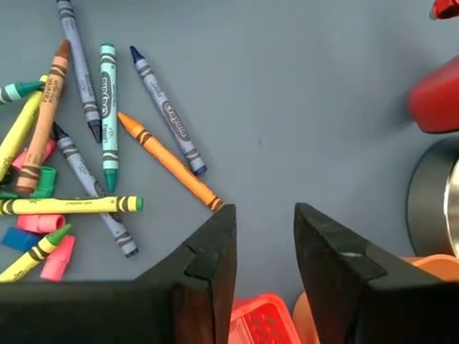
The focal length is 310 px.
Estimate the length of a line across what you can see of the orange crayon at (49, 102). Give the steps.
Physical size: about 9.3 cm
Edges: (24, 192), (67, 40)
Size in pixels = sqrt((67 - 24)^2 + (192 - 40)^2) = 158 px
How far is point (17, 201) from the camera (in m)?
0.167
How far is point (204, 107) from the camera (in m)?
0.208
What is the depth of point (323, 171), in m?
0.222
